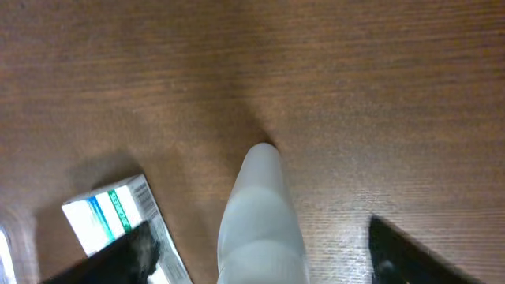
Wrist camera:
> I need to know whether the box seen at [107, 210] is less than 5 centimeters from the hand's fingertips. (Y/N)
N
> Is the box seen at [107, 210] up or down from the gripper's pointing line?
down
